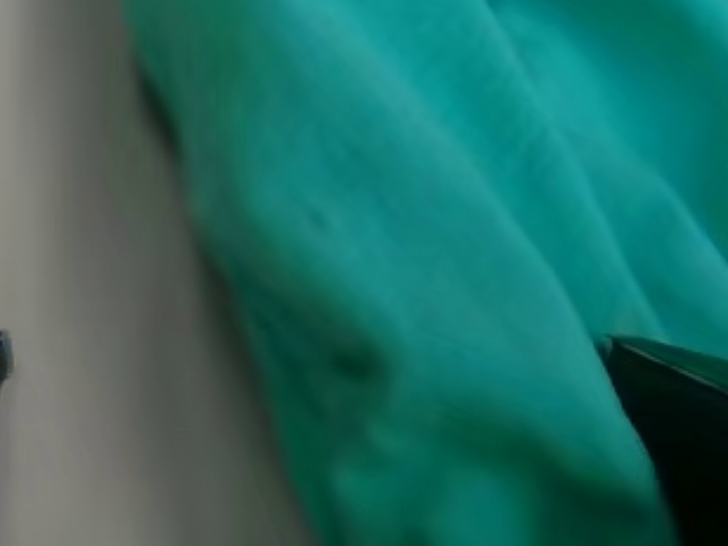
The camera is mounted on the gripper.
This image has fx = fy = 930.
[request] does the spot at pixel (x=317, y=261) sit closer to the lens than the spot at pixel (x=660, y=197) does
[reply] Yes.
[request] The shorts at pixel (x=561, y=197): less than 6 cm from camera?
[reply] No.
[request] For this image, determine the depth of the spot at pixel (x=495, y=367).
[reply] 8.1 cm.
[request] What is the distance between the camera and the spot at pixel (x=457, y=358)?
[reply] 8.1 cm.
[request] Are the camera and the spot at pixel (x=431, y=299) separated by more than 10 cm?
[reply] No.
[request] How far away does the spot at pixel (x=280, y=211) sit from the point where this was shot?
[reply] 8.5 cm.
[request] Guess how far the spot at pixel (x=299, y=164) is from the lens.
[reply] 8.6 cm.
